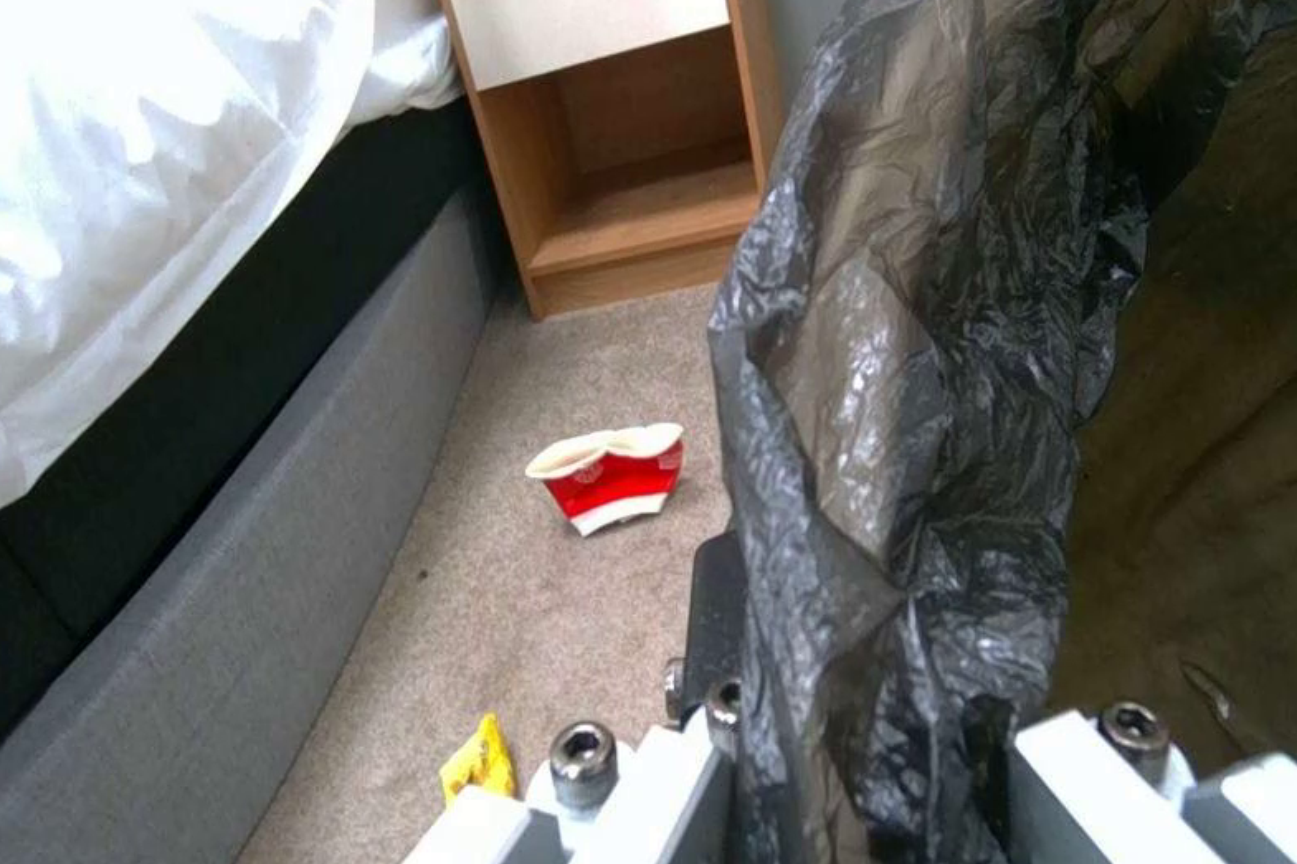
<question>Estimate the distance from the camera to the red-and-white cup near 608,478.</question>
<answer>84 centimetres.</answer>
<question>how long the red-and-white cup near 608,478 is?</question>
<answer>14 centimetres.</answer>
